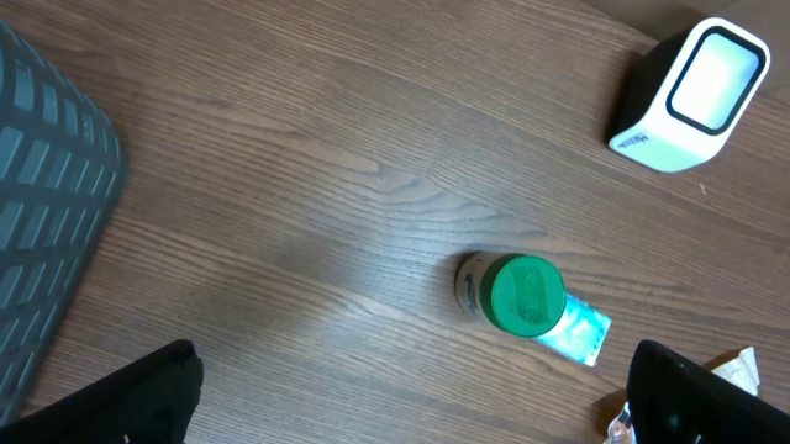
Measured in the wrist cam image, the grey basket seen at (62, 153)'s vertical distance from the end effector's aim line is 9 mm up.
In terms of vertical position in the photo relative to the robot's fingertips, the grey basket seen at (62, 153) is further up.
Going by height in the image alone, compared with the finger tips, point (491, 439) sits lower.
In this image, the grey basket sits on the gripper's left.
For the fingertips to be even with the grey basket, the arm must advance 146 mm.
